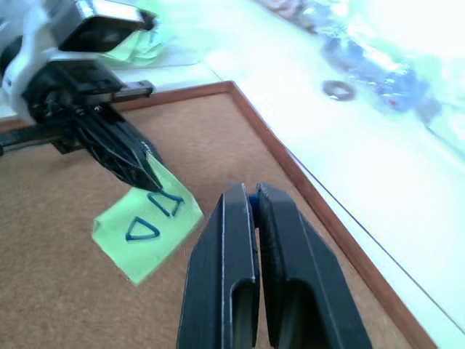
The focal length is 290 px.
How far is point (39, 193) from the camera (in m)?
0.23
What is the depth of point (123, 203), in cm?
19.0
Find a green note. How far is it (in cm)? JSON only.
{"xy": [139, 251], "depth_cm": 17.6}
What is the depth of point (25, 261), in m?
0.20
